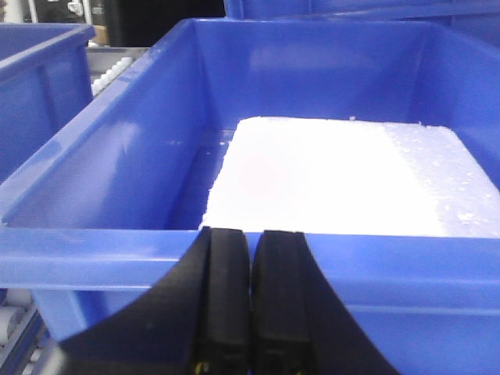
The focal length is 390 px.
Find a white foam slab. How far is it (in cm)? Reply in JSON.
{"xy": [305, 175], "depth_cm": 35.3}
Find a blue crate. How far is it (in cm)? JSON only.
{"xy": [101, 211], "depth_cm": 23.9}
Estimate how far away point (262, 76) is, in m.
0.561
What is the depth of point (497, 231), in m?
0.287
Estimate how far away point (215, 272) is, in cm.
9.6
